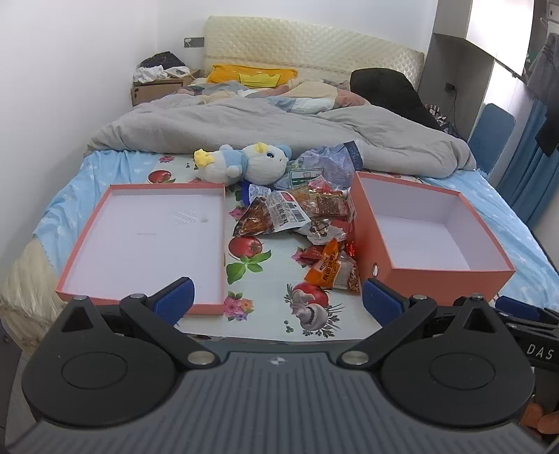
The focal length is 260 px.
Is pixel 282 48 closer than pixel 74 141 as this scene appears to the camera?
No

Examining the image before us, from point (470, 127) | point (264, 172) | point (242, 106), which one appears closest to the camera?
point (264, 172)

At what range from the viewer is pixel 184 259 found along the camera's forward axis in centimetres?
47.3

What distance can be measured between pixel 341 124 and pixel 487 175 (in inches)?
56.88

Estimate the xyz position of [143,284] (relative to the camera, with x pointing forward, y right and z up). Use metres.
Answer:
(0.410, -0.241, -0.117)

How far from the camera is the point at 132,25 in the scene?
1.247m

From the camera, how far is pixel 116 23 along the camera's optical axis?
41.37 inches

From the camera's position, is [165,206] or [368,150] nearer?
[165,206]

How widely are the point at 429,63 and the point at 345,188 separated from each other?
78.54 inches

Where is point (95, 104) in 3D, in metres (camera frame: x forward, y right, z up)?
(1.142, -1.080, 0.671)

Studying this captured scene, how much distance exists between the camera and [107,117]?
1.311 metres

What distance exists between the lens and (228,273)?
0.467 metres

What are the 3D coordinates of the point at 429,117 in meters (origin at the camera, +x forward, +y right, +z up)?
(1.200, 0.834, 0.565)

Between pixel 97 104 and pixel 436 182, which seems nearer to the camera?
pixel 436 182

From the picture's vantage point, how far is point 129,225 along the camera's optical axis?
514 mm

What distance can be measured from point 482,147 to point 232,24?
2.195 metres

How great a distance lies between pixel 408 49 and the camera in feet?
5.439

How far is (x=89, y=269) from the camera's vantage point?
40.2 centimetres

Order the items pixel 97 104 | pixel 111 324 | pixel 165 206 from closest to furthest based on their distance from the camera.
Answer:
pixel 111 324 → pixel 165 206 → pixel 97 104

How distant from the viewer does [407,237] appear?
2.005 feet

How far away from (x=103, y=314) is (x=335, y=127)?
1.013 m

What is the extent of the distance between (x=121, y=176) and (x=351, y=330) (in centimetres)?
70.5

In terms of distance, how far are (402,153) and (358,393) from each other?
3.234 ft
